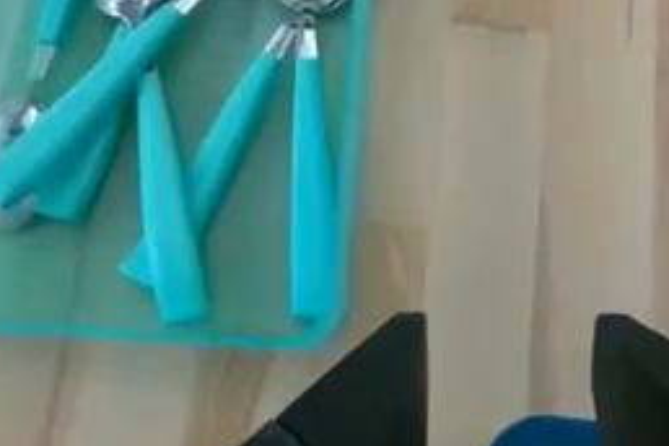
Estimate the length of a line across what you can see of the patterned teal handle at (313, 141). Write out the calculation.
Real span ≈ 11.5 cm
Endpoints: (313, 47), (313, 317)
Span in pixels = 317 - 47 = 270 px
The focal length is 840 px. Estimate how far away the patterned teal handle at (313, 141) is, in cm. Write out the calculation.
Distance = focal length × real span / span in pixels = 840 × 11.5 / 270 = 35.8 cm
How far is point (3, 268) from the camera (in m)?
0.349
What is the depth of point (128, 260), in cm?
33.1
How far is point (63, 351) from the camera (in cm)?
33.7
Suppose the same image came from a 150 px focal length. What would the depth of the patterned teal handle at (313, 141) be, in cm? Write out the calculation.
Distance = focal length × real span / span in pixels = 150 × 11.5 / 270 = 6.4 cm
